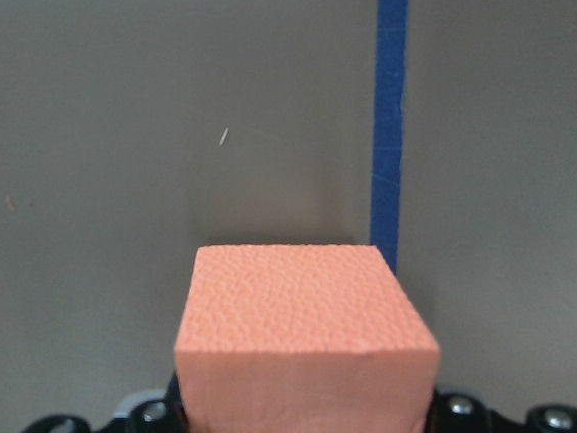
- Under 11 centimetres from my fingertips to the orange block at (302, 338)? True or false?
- True.
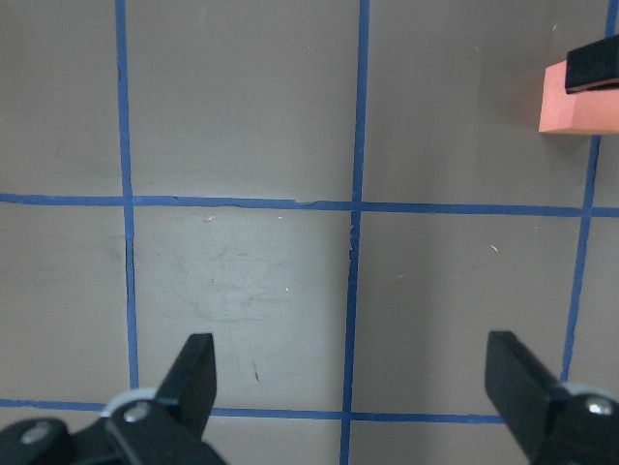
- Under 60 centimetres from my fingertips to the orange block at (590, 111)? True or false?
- True.
